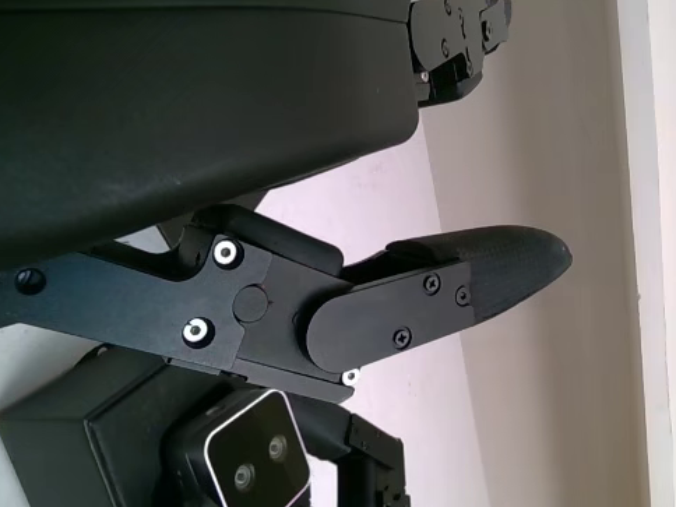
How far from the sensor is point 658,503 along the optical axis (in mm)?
599

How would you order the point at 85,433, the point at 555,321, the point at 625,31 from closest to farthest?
the point at 85,433, the point at 625,31, the point at 555,321

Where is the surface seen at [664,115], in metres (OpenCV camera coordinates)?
(0.301, -0.128, 0.485)

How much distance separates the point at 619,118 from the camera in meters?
0.483

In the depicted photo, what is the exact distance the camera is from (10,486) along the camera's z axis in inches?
6.39

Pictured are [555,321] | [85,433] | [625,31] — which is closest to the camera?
[85,433]

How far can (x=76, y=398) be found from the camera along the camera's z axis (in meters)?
0.155

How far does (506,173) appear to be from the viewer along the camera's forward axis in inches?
21.20

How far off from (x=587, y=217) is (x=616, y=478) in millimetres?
329

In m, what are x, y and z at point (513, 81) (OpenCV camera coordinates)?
(0.165, -0.162, 0.506)

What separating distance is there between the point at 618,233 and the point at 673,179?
0.234 feet

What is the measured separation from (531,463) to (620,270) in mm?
271

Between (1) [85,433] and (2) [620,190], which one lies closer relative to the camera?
(1) [85,433]

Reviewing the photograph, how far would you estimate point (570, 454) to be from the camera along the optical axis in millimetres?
632

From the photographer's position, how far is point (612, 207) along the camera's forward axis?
20.27 inches

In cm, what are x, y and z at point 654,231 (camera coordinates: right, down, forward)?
(30.1, -2.1, 50.1)

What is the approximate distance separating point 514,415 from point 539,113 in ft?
1.145

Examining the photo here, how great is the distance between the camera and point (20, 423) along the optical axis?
152 millimetres

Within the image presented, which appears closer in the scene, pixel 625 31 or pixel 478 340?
pixel 625 31

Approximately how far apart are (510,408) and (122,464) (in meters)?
0.564

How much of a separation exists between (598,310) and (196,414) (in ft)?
1.638

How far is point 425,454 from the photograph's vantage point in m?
0.495

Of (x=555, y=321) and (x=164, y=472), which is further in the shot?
(x=555, y=321)
